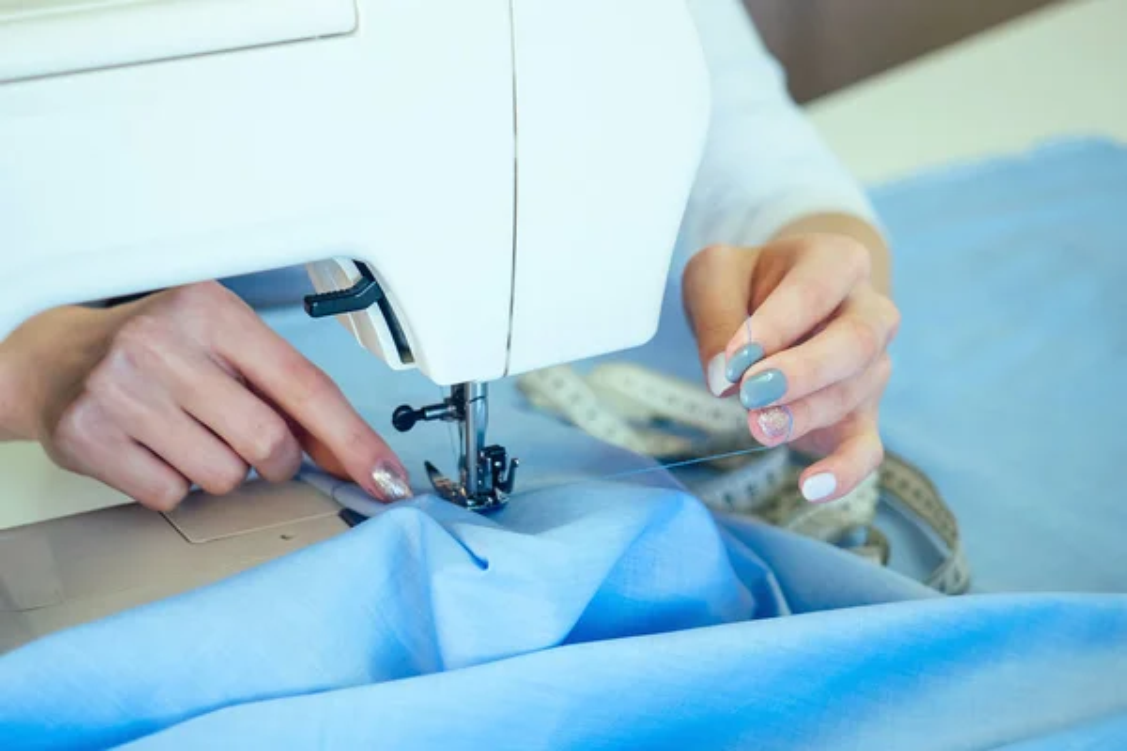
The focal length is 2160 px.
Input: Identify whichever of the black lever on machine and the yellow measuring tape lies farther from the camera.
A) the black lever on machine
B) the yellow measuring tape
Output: B) the yellow measuring tape
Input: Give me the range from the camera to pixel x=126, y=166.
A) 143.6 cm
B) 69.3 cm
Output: B) 69.3 cm
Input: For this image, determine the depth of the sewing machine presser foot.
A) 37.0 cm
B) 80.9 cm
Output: B) 80.9 cm
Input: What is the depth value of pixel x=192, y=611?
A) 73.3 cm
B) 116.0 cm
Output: A) 73.3 cm
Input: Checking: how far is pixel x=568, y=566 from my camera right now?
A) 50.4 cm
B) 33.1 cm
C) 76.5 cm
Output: C) 76.5 cm
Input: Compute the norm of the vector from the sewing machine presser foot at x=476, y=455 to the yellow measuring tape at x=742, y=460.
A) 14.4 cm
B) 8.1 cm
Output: A) 14.4 cm
